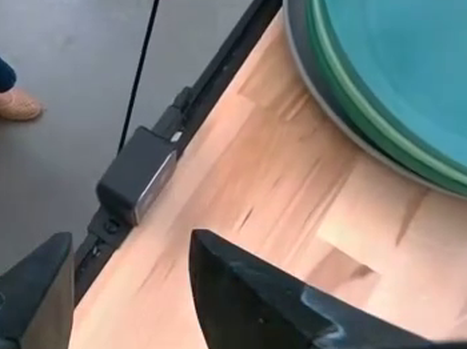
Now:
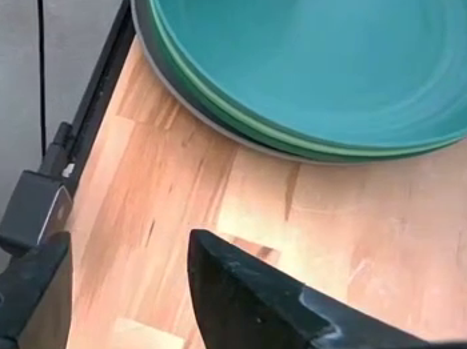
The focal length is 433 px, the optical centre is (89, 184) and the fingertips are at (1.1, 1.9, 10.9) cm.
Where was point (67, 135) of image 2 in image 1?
[187, 100]
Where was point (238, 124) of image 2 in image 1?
[372, 130]
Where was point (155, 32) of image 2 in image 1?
[307, 6]
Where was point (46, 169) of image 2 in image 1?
[159, 130]
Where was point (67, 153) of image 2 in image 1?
[181, 120]
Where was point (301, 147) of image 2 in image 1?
[435, 170]
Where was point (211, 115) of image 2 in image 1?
[342, 112]
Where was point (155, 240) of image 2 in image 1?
[248, 229]
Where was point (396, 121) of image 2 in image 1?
out of view
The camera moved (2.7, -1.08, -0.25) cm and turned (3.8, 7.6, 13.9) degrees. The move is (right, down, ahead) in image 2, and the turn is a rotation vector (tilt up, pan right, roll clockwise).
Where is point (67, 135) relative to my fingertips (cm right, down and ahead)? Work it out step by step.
Same point in image 1: (187, 100)
Lens distortion: small
Without the rotation = (187, 100) rotated by (-3.8, -7.6, -13.9) degrees = (109, 117)
Shift in x = 109 − 67 = 42 px
Pixels from centre = 109 − 89 = 20 px
Depth = (focal length × move right − pixels from centre × move ahead) ÷ shift = (433 × 2.7 − 20 × (-0.25)) ÷ 42 = (1169.1 − (-5)) ÷ 42 = 1174.1 ÷ 42 = 28.0 cm
Right of the camera = (x − centre x) × depth ÷ focal length = (67 − 89) × 28.0 ÷ 433 = -1.4 cm
Down from the camera = (y − centre y) × depth ÷ focal length = (135 − 184) × 28.0 ÷ 433 = -3.2 cm
From the fingertips = (right, down, depth) − fingertips = (-1.4, -3.2, 28.0) − (1.1, 1.9, 10.9) = (-2.5, -5.1, 17.1) cm
Between the fingers? no
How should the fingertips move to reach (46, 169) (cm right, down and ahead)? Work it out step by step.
Same point in image 1: (159, 130)
Lens distortion: small
Without the rotation = (159, 130) rotated by (-3.8, -7.6, -13.9) degrees = (90, 151)
Shift in x = 90 − 46 = 44 px
Pixels from centre = 90 − 89 = 1 px
Depth = (focal length × move right − pixels from centre × move ahead) ÷ shift = (433 × 2.7 − 1 × (-0.25)) ÷ 44 = (1169.1 − (-0.25)) ÷ 44 = 1169.35 ÷ 44 = 26.6 cm
Right of the camera = (x − centre x) × depth ÷ focal length = (46 − 89) × 26.6 ÷ 433 = -2.6 cm
Down from the camera = (y − centre y) × depth ÷ focal length = (169 − 184) × 26.6 ÷ 433 = -0.9 cm
From the fingertips = (right, down, depth) − fingertips = (-2.6, -0.9, 26.6) − (1.1, 1.9, 10.9) = (-3.7, -2.8, 15.7) cm
Between the fingers? no
